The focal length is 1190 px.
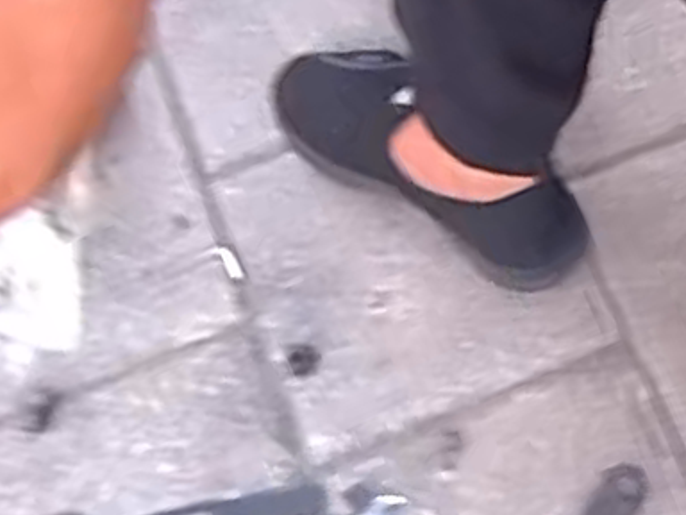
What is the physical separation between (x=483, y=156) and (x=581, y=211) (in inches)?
5.06

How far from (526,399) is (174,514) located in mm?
261

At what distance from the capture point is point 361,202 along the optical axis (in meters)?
0.914

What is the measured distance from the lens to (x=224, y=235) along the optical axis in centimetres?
92.8

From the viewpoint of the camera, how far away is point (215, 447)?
0.868m

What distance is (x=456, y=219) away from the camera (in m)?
0.898

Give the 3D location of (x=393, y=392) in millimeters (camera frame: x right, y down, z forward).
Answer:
(37, 98, 861)

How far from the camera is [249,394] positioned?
880mm

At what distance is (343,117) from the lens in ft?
2.988

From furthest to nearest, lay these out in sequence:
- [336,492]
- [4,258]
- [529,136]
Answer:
[336,492]
[529,136]
[4,258]

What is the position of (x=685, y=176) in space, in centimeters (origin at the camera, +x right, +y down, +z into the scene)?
(25.9, -6.2, 88.5)

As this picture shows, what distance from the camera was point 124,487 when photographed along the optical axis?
865mm

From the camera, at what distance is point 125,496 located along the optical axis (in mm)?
862

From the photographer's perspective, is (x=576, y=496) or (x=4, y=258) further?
(x=576, y=496)

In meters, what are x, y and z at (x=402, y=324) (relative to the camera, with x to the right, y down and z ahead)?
(0.044, 0.049, 0.879)

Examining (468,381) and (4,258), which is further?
(468,381)

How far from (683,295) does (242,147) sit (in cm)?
36.1

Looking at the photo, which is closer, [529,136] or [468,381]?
[529,136]

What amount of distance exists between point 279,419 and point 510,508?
179mm

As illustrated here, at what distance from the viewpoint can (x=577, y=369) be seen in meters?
0.845

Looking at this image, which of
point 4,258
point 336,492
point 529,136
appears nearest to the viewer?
point 4,258

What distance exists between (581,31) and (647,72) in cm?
22.9

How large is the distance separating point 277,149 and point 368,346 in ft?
0.602
